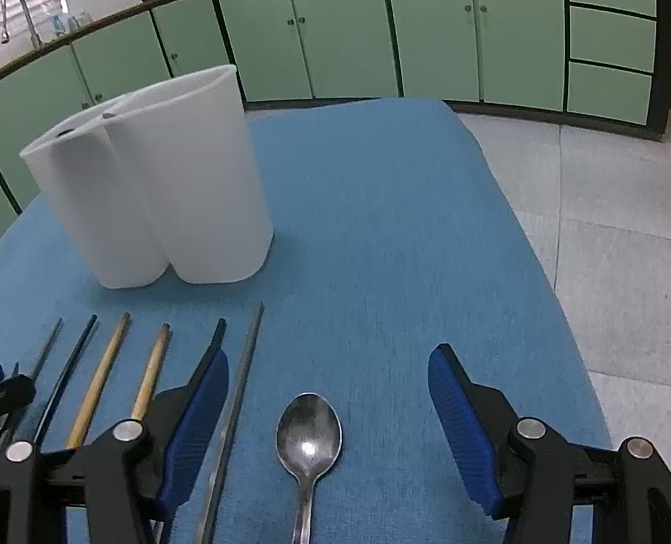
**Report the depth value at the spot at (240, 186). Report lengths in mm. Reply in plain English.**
The spot at (240, 186) sits 211 mm from the camera.

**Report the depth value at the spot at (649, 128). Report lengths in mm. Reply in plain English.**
The spot at (649, 128) sits 1163 mm from the camera.

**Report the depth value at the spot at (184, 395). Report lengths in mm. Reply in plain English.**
The spot at (184, 395) sits 89 mm from the camera.

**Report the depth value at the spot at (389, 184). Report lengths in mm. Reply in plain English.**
The spot at (389, 184) sits 299 mm from the camera.

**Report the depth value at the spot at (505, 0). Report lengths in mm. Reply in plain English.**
The spot at (505, 0) sits 1140 mm from the camera.

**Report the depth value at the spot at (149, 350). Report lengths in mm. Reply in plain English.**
The spot at (149, 350) sits 216 mm from the camera.

